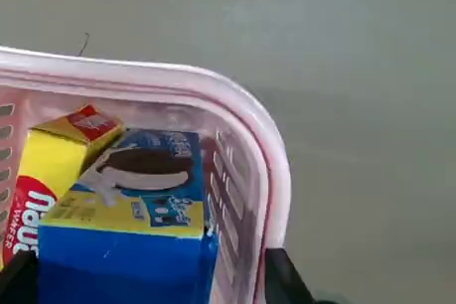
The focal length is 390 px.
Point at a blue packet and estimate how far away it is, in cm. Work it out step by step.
Pixel: (124, 273)
Edges: (39, 240), (217, 240)
Apparent size = 217 - 39 = 178 px
Physical size ≈ 6.4 cm
Depth = focal length · physical size / apparent size = 390 · 6.4 / 178 = 14.0 cm
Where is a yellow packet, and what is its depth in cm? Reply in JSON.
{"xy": [46, 185], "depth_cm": 22.2}
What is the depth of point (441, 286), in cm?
31.7
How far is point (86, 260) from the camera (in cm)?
13.7
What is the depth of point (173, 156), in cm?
23.4
